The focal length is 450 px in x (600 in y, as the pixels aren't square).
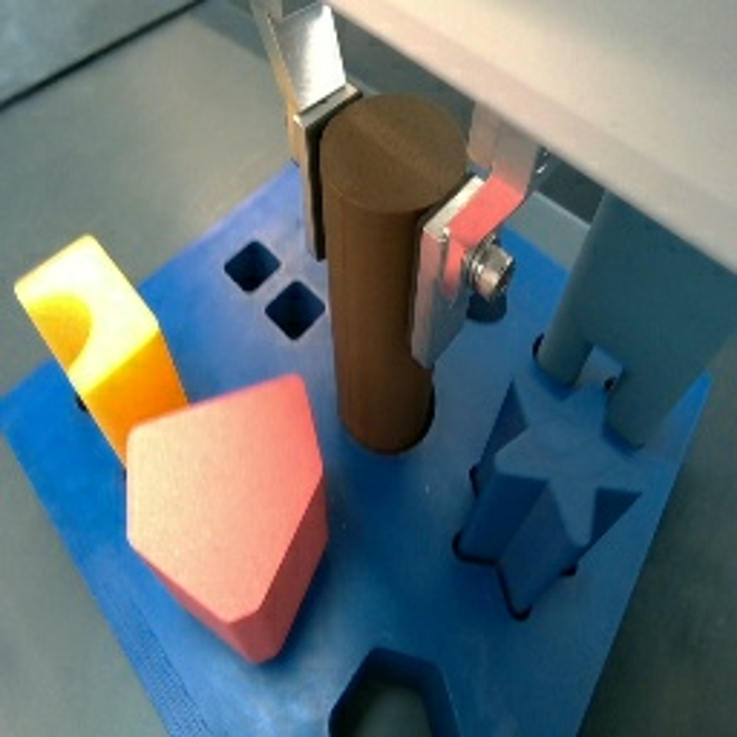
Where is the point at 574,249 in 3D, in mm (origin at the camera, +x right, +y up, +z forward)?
(150, 63, 312)

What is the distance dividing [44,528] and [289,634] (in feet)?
0.480

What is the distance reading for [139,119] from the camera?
37.1 cm

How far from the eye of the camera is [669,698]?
0.172m

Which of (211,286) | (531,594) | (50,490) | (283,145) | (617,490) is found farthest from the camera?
(283,145)

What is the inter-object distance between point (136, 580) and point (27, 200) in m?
0.275

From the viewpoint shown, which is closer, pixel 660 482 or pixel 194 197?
pixel 660 482

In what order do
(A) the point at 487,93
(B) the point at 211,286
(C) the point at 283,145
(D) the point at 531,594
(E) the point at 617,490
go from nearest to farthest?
(A) the point at 487,93 → (E) the point at 617,490 → (D) the point at 531,594 → (B) the point at 211,286 → (C) the point at 283,145

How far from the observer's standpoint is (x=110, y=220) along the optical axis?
316 millimetres

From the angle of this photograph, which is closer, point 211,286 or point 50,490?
point 50,490

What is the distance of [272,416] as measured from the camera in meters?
0.131

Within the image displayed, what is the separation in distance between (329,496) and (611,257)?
12.2 cm

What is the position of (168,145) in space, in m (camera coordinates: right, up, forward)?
(-0.153, 0.133, 0.356)

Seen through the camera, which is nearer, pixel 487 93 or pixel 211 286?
pixel 487 93

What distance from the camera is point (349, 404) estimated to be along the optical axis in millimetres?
177

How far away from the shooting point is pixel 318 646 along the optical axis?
5.95 inches

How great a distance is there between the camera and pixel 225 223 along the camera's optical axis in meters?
0.242

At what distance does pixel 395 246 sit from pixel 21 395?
0.574 feet

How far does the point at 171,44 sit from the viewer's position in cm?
42.6

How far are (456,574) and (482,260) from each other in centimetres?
9.4

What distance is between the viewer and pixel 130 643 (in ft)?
0.492

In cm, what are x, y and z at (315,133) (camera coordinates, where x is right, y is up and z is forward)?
(-1.3, 5.3, 13.4)
